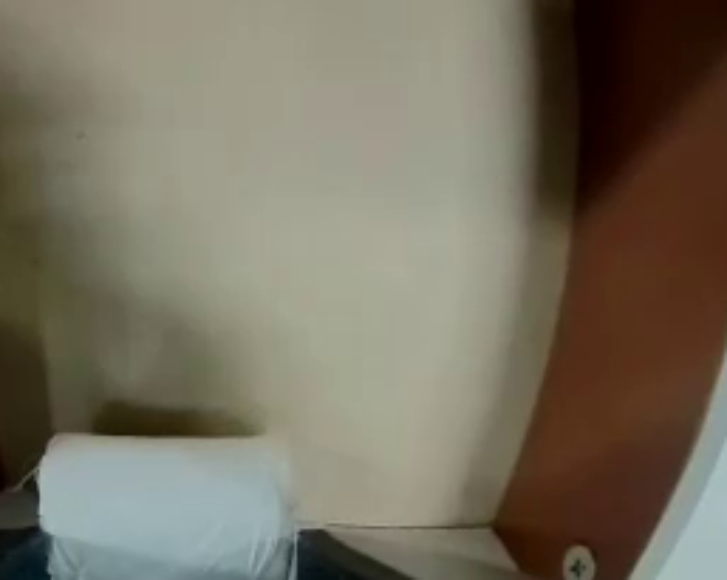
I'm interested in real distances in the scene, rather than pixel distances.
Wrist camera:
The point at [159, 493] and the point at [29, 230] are 83 mm apart.
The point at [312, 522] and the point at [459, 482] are 55 mm apart.
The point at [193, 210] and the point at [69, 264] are 40 mm apart.
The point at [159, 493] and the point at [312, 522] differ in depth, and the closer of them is the point at [159, 493].
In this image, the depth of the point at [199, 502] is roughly 84 mm.
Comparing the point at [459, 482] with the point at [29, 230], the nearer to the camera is the point at [29, 230].
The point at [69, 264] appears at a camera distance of 100 mm.
